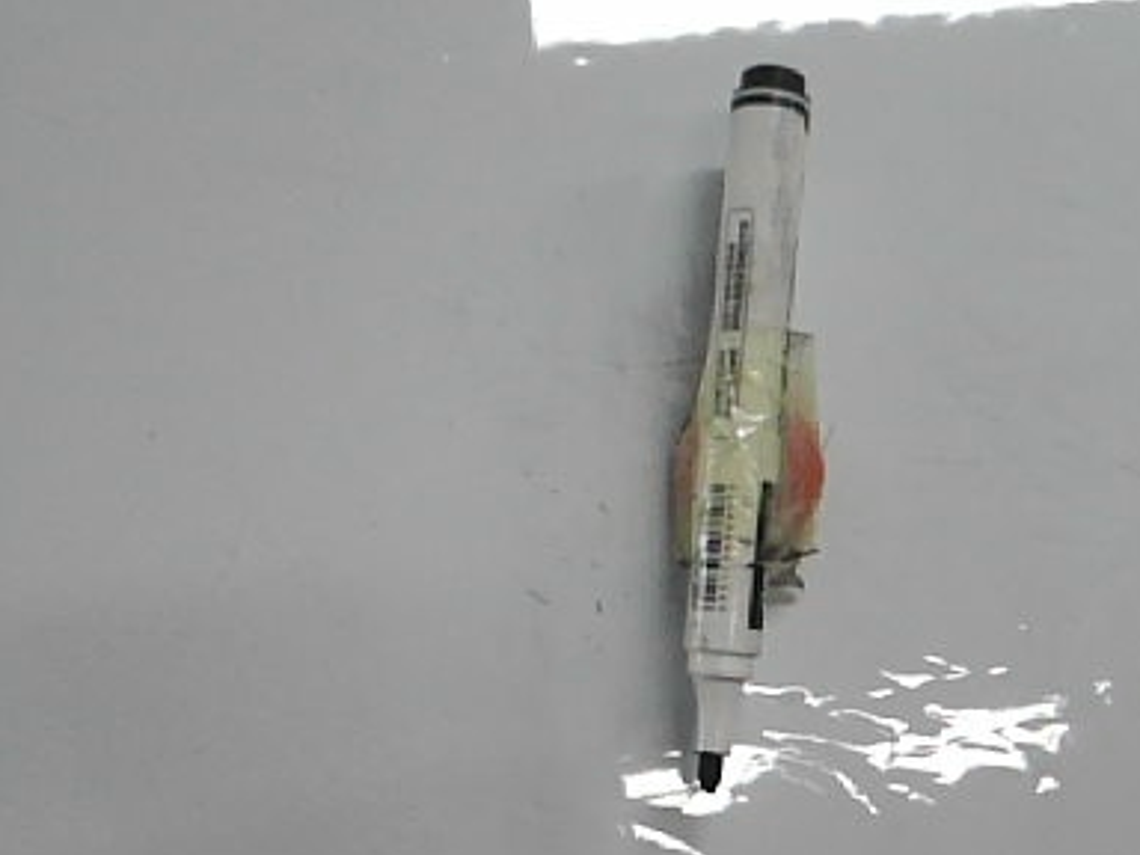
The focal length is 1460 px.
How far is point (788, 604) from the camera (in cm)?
29.4
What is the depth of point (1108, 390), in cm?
30.7
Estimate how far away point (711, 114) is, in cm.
29.5
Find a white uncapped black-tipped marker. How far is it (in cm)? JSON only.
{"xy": [743, 428], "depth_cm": 26.8}
